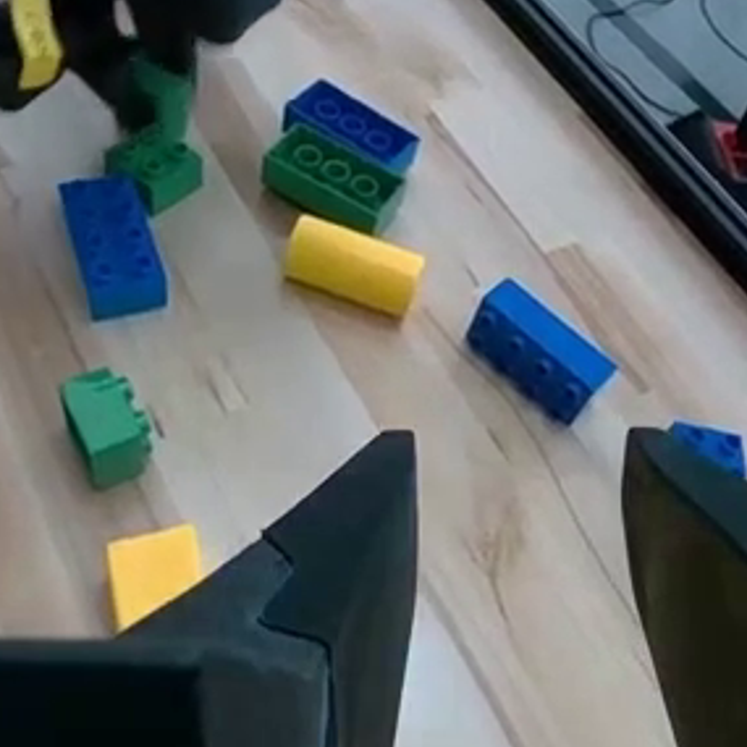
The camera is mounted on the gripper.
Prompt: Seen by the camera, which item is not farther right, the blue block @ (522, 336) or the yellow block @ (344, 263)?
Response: The yellow block

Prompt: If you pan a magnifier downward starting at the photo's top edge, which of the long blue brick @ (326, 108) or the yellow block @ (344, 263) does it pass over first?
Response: The long blue brick

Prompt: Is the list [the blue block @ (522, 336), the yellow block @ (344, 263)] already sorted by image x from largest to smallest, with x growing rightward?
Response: Yes

